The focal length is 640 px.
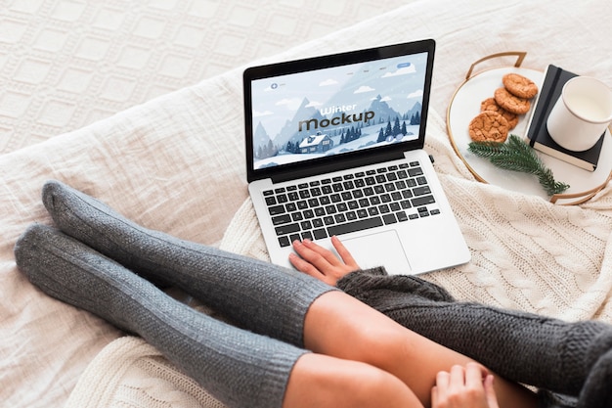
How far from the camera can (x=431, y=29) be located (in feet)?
4.01

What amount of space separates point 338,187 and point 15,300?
52cm

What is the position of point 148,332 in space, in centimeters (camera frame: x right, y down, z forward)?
(-22, 18, 89)

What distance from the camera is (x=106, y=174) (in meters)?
1.05

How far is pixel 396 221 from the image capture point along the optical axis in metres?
1.03

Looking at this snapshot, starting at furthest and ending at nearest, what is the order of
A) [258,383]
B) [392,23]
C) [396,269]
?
1. [392,23]
2. [396,269]
3. [258,383]

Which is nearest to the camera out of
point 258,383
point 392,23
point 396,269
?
point 258,383

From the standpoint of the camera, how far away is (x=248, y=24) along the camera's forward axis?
1586mm

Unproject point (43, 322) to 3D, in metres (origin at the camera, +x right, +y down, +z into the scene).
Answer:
(-0.38, 0.17, 0.92)

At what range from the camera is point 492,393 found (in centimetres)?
81

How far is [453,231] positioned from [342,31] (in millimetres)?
450

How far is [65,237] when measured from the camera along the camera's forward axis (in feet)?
3.30

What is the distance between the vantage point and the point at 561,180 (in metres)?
1.08

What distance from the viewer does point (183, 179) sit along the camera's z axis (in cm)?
106

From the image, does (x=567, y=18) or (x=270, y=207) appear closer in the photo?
(x=270, y=207)

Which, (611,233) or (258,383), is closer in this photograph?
(258,383)

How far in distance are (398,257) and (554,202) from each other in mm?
290

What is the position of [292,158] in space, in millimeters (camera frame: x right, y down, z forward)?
(-21, -74, 1038)

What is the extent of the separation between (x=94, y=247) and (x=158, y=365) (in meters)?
0.23

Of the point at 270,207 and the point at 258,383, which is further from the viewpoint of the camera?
the point at 270,207

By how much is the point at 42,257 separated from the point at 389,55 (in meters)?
0.60

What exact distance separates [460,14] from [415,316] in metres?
0.64

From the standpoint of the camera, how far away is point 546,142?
108 cm
